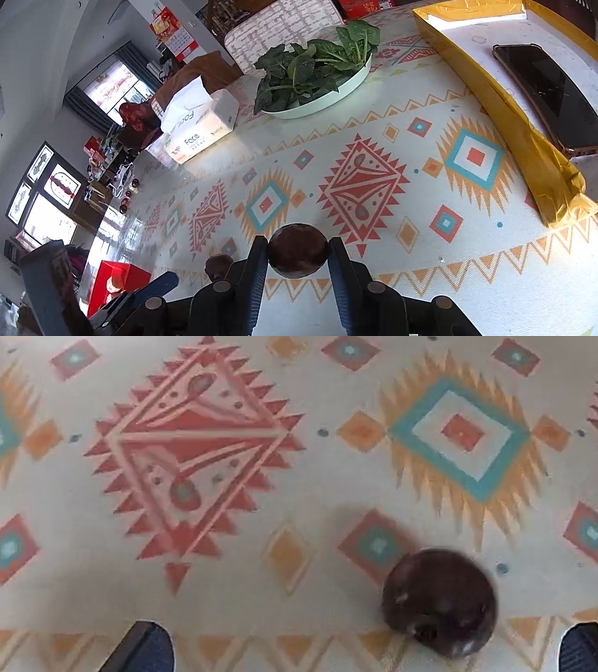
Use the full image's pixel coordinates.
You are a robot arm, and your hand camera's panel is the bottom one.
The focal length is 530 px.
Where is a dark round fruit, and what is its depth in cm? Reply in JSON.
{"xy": [438, 602], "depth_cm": 11.7}
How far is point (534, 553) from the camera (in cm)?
15.4
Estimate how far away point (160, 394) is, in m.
0.18
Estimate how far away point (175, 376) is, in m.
0.18
